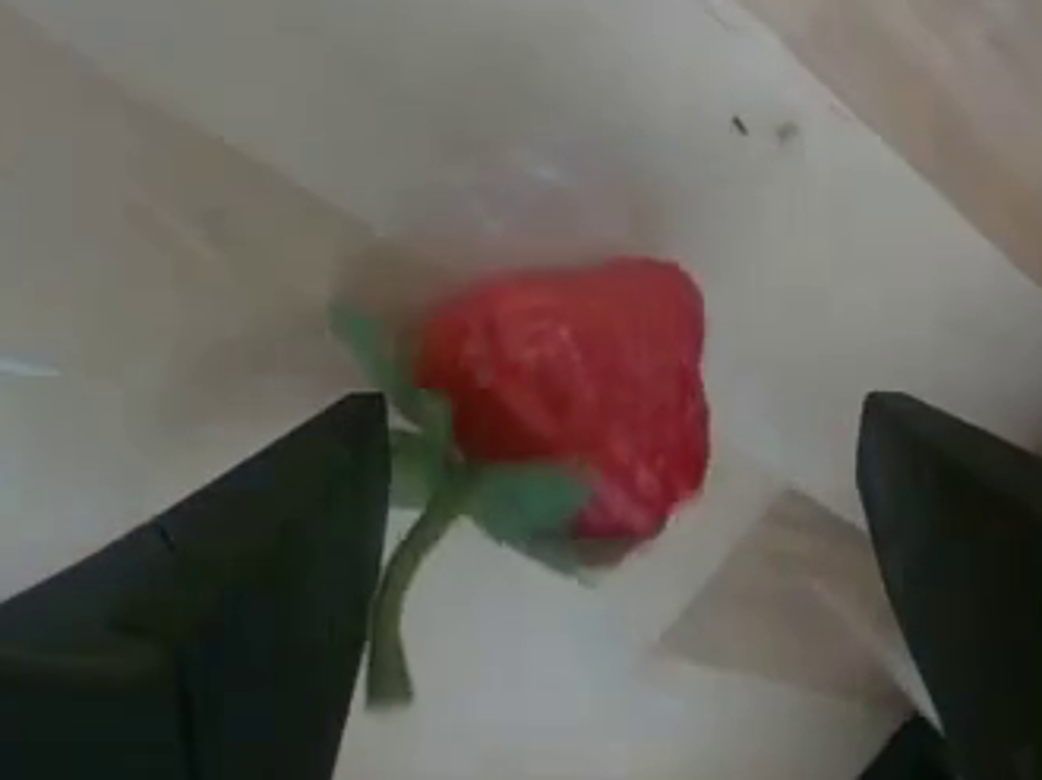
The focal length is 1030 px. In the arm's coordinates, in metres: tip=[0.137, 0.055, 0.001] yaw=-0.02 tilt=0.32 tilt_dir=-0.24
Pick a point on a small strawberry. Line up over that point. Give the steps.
Small strawberry: pixel (560, 348)
Going straight down, the gripper lands at: (632, 432)
Offset right in the picture ≈ -0.007 m
Offset up in the picture ≈ 0.010 m
Picture right, in the arm's axes = (cos(yaw), sin(yaw)) = (cos(-0.02), sin(-0.02)) = (1.000, -0.020)
Picture up, in the arm's axes = (-sin(yaw), cos(yaw)) = (0.020, 1.000)
Move = offset right × picture right + offset up × picture up = -0.007 × (1.000, -0.020) + 0.010 × (0.020, 1.000) = (-0.007, 0.010) m
New position = tip + move = (0.137, 0.055) + (-0.007, 0.010) = (0.130, 0.065) m
Distance to move = √((-0.007)² + 0.010²) = 0.012 m
Already lined up (within 0.02 m)? 0.012 < 0.02, so yes
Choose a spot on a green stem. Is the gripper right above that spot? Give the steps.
Green stem: pixel (389, 686)
Going straight down, the gripper lands at: (632, 432)
Offset right in the picture ≈ -0.025 m
Offset up in the picture ≈ -0.046 m
Picture right, in the arm's axes = (cos(yaw), sin(yaw)) = (cos(-0.02), sin(-0.02)) = (1.000, -0.020)
Picture up, in the arm's axes = (-sin(yaw), cos(yaw)) = (0.020, 1.000)
Move = offset right × picture right + offset up × picture up = -0.025 × (1.000, -0.020) + (-0.046) × (0.020, 1.000) = (-0.026, -0.045) m
New position = tip + move = (0.137, 0.055) + (-0.026, -0.045) = (0.111, 0.010) m
Distance to move = √((-0.026)² + (-0.045)²) = 0.052 m
Lined up (within 0.02 m)? 0.052 ≥ 0.02, so no
